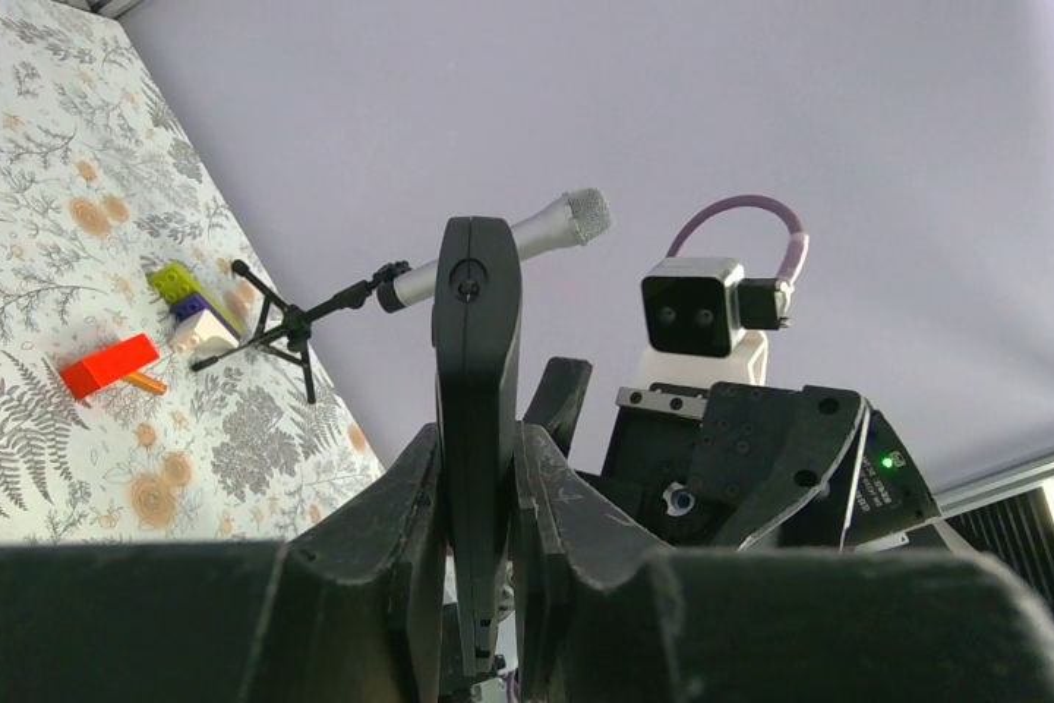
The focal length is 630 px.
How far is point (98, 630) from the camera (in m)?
0.031
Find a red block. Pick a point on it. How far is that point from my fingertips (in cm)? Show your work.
Where the fingertips would meet: at (486, 437), depth ~ 14.9 cm
Red block: at (103, 366), depth ~ 47.3 cm
Forward = object depth - fingertip depth = 47.3 - 14.9 = 32.4 cm
Right of the fingertips ~ -29.6 cm
Down from the fingertips ~ -1.2 cm
Total distance = sqrt(forward**2 + right**2 + down**2) = sqrt(32.4**2 + (-29.6)**2 + (-1.2)**2) = 43.9 cm
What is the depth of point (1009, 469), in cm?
82.1
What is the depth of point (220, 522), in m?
0.549
